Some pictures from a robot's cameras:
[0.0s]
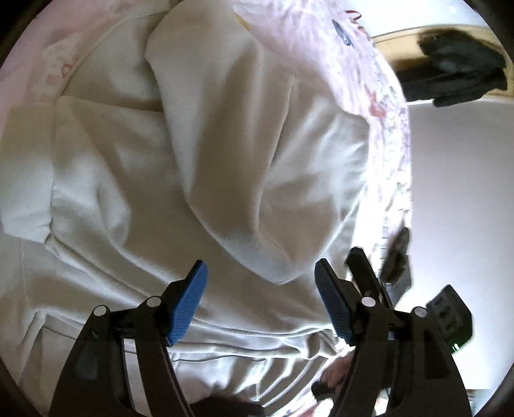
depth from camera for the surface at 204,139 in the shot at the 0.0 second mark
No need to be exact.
15 cm, roughly.
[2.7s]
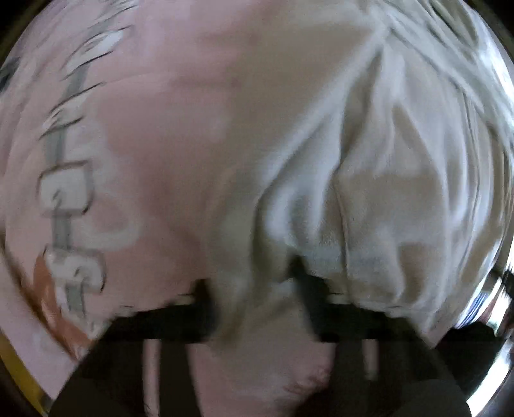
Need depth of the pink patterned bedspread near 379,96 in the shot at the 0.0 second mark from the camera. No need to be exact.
58 cm from the camera.
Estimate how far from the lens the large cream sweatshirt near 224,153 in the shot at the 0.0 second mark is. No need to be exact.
Depth: 15 cm.
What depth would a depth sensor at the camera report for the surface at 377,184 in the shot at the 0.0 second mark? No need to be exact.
It's about 53 cm away.
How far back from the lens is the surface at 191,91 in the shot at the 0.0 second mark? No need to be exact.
Roughly 13 cm.
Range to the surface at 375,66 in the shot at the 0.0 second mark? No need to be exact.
Roughly 60 cm from the viewpoint.
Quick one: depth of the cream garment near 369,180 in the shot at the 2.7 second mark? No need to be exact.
It's about 12 cm away.
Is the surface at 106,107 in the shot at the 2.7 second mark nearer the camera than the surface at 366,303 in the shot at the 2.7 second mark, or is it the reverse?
The surface at 106,107 in the shot at the 2.7 second mark, I think.
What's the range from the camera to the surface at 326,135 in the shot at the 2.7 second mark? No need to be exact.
11 cm.
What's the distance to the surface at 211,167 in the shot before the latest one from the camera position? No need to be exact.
The depth is 15 cm.
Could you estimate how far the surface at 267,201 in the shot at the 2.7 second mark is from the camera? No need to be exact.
Depth: 12 cm.
